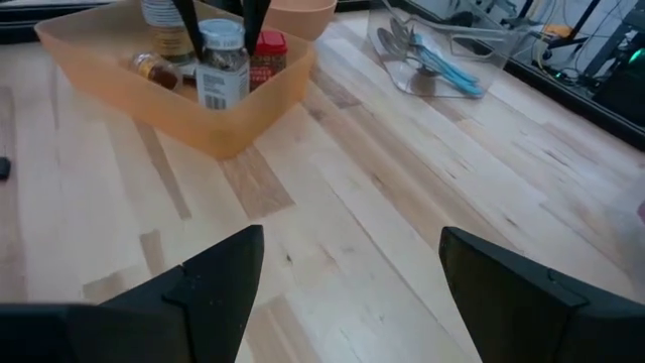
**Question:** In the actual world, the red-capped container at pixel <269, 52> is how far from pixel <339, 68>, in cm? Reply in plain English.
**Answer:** Somewhere around 18.3 centimeters.

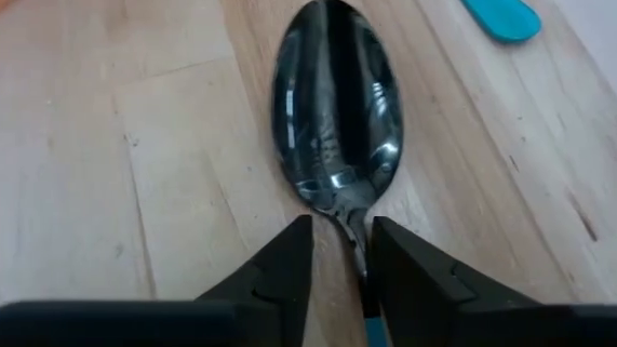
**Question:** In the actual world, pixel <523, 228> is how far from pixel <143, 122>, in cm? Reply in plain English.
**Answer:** Somewhere around 10.8 centimeters.

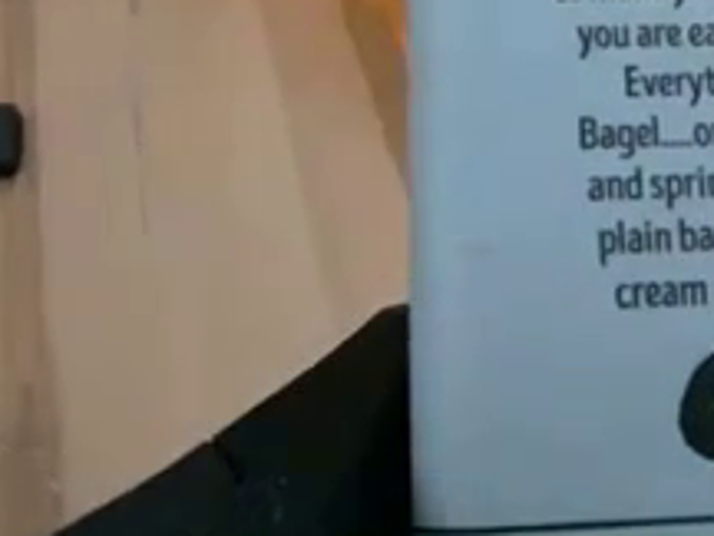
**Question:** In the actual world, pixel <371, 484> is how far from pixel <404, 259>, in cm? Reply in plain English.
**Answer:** Somewhere around 24.4 centimeters.

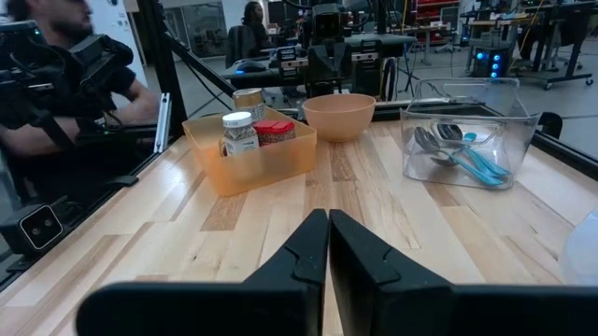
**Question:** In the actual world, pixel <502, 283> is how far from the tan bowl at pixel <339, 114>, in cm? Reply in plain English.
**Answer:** Somewhere around 37.2 centimeters.

